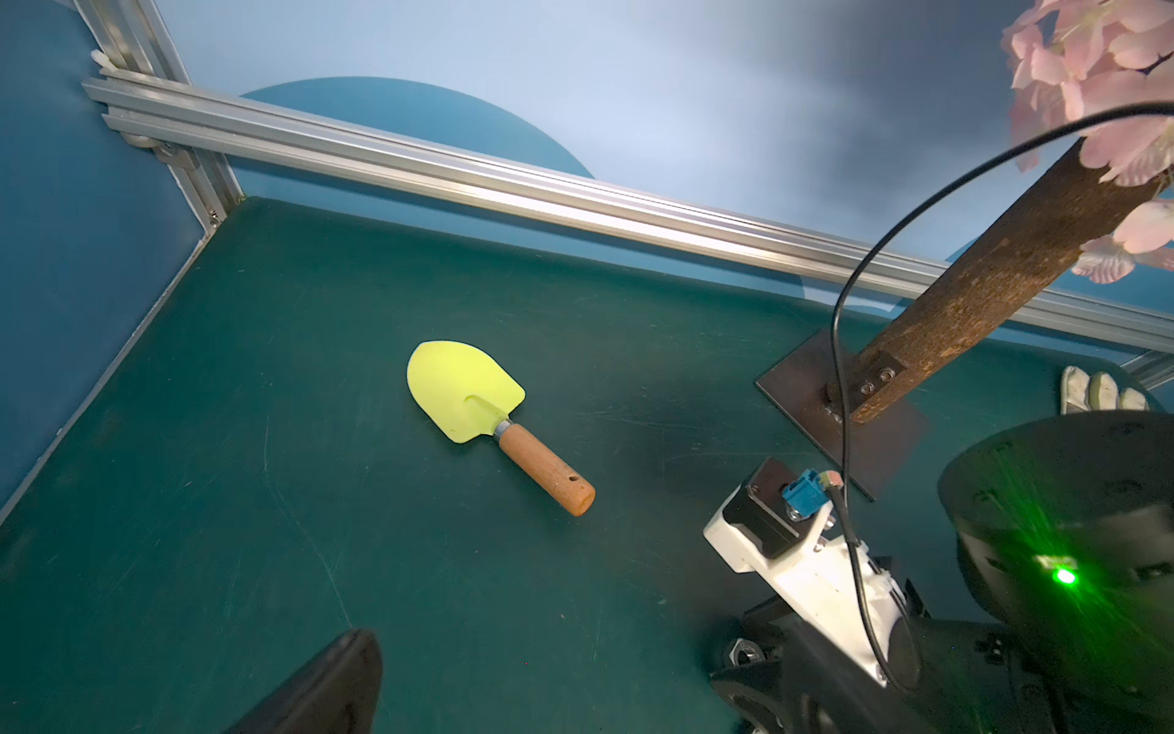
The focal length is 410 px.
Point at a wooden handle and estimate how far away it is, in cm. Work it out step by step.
Pixel: (540, 462)
Edges: (505, 429), (589, 506)
Span in pixels = sqrt((589 - 505)^2 + (506 - 429)^2) = 114 px
True span ≈ 8.1 cm
Distance = focal length * true span / span in pixels = 410 * 8.1 / 114 = 29.1 cm
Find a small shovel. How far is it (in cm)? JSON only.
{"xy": [466, 393], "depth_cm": 32.5}
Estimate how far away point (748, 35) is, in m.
0.317
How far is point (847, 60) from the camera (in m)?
0.327
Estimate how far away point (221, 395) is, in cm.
29.3
